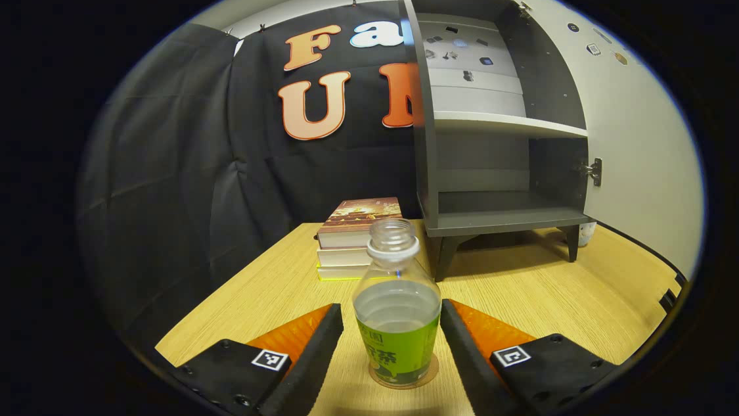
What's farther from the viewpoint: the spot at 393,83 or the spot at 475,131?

the spot at 393,83

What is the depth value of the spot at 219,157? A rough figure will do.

0.68 m

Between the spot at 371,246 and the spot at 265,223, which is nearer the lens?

the spot at 371,246

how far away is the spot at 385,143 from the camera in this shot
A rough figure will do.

0.69 m

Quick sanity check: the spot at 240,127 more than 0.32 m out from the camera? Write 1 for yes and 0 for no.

1

